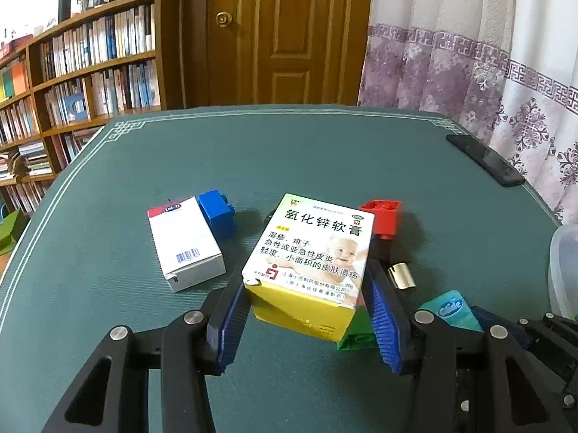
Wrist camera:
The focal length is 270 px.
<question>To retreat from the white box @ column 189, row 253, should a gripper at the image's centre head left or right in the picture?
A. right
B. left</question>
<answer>A.</answer>
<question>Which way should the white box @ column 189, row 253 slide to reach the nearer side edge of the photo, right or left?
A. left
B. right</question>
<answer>A.</answer>
